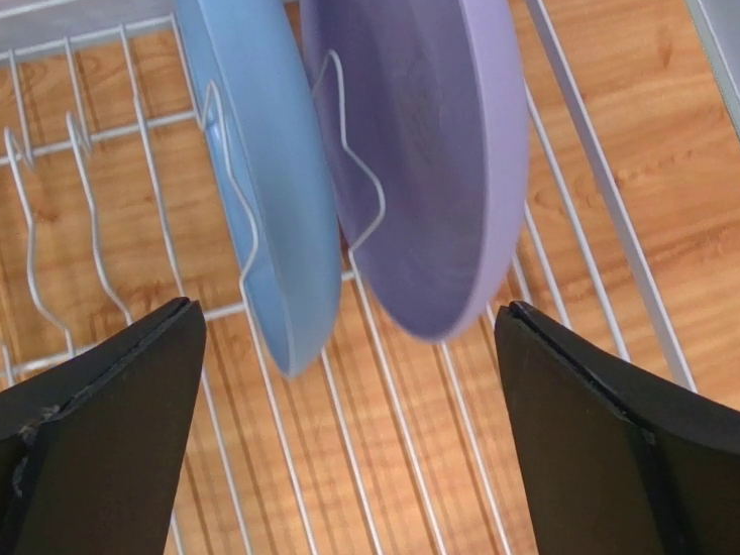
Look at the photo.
Compared with the dish rack at pixel [352, 501], the blue plate at pixel [236, 31] is, in distance from the camera, closer.
The gripper backs away from the blue plate at pixel [236, 31] by moving to the right.
The blue plate at pixel [236, 31], when compared with the dish rack at pixel [352, 501] in the photo, sits on the left.
The blue plate at pixel [236, 31] is the target; the vertical direction the dish rack at pixel [352, 501] needs to travel in the image is up.
